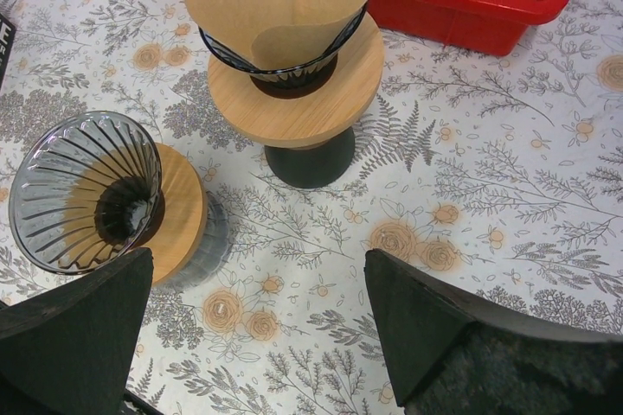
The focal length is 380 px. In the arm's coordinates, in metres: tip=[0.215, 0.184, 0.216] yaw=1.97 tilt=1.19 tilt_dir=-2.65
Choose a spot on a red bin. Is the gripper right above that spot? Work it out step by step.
Red bin: pixel (478, 25)
Spot straight below the gripper: (310, 298)
Error right in the image ≈ 0.169 m
Error up in the image ≈ 0.236 m
Image right, in the arm's axes = (cos(yaw), sin(yaw)) = (cos(1.97), sin(1.97)) = (-0.389, 0.921)
Image up, in the arm's axes = (-sin(yaw), cos(yaw)) = (-0.921, -0.389)
Move = error right × image right + error up × image up = 0.169 × (-0.389, 0.921) + 0.236 × (-0.921, -0.389) = (-0.283, 0.064) m
Target = tip + move = (0.215, 0.184) + (-0.283, 0.064) = (-0.068, 0.248) m
Distance to move = √((-0.283)² + 0.064²) = 0.290 m
Lined up (within 0.02 m)? 0.290 ≥ 0.02, so no
